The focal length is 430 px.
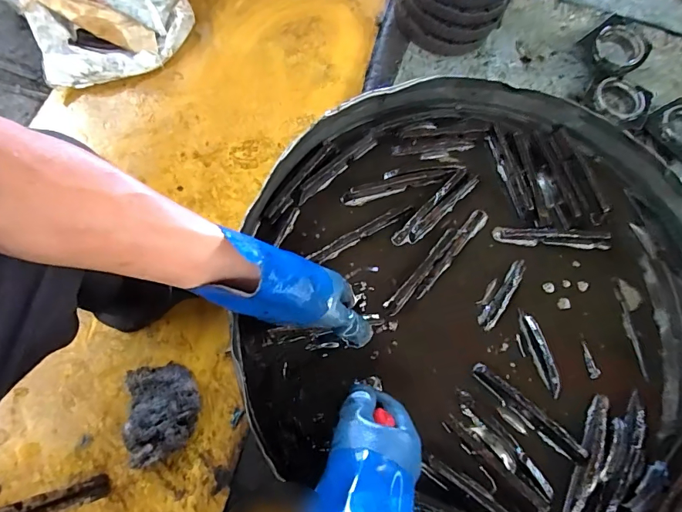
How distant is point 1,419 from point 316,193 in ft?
2.305

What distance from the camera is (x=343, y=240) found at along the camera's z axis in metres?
0.531

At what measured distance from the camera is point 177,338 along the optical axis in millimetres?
843

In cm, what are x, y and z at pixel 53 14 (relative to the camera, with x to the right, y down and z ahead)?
(-65.0, -54.7, 97.7)

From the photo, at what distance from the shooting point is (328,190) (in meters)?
0.562

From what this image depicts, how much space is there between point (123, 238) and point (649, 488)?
574mm

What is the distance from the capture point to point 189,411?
0.760 m

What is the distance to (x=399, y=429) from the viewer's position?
1.261 ft

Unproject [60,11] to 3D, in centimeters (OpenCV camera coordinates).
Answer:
(-63.2, -55.2, 97.4)

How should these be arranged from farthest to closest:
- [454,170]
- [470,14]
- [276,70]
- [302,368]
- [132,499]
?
[276,70] > [470,14] > [132,499] > [454,170] > [302,368]

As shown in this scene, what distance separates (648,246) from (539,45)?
786 millimetres

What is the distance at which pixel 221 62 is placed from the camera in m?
1.110

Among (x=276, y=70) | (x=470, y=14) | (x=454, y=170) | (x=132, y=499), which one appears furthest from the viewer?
(x=276, y=70)

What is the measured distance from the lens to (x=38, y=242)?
324 millimetres

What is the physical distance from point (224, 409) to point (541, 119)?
0.714m

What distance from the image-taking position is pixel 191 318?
2.806ft

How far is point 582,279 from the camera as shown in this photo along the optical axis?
536 millimetres

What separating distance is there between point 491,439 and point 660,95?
1.102 meters

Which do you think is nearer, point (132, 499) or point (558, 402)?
point (558, 402)

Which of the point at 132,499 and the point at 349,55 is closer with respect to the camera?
the point at 132,499

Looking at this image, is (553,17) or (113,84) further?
(553,17)

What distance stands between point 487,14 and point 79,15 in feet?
3.079

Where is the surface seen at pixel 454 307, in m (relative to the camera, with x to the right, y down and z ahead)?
(0.135, 0.061, 0.511)
